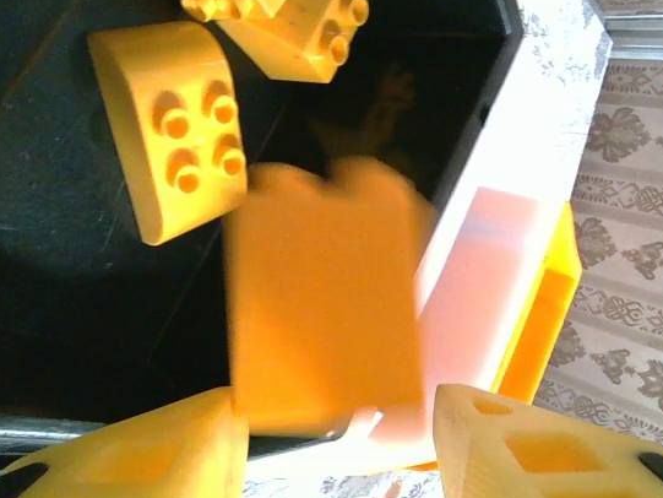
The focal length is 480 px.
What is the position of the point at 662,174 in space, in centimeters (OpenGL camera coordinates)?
(39.1, 8.8, -55.5)

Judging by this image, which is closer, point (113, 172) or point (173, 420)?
point (173, 420)

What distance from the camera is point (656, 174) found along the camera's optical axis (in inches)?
22.02

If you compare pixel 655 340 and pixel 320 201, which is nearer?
pixel 320 201

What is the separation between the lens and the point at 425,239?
14.4 centimetres

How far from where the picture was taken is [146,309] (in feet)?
0.54

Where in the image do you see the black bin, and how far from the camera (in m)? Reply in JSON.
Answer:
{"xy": [47, 304], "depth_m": 0.139}

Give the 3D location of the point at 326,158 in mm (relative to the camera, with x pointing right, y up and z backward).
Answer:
(-2, 32, -168)

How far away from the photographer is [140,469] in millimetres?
73

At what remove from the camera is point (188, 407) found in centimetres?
8.2

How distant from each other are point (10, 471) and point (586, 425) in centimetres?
8.1

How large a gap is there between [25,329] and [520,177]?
39.3cm

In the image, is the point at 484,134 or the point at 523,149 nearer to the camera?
the point at 484,134

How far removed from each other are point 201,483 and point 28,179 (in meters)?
0.10

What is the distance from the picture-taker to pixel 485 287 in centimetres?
24.6

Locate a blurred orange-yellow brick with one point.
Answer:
(322, 304)

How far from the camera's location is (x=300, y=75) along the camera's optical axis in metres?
0.16

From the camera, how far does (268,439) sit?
142mm
